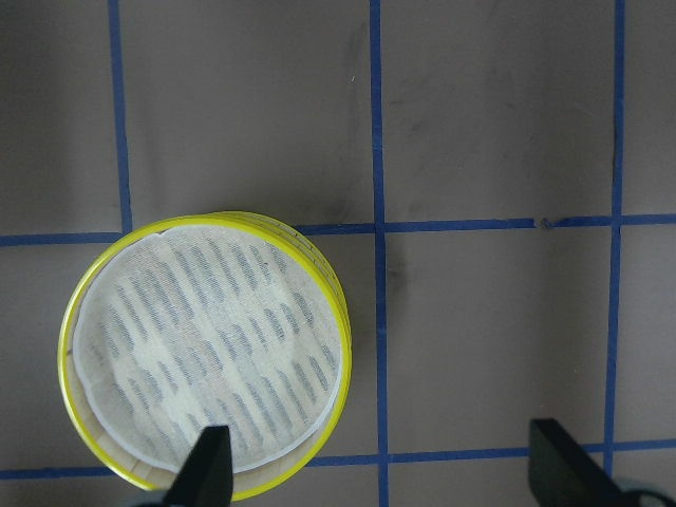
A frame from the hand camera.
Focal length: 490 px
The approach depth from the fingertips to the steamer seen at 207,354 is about 9.7 in.
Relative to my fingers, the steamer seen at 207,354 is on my left.
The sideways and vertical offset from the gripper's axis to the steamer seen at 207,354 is 4.9 in left and 2.1 in down.
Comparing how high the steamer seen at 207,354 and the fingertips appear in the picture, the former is higher.
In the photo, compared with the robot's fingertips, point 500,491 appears lower.
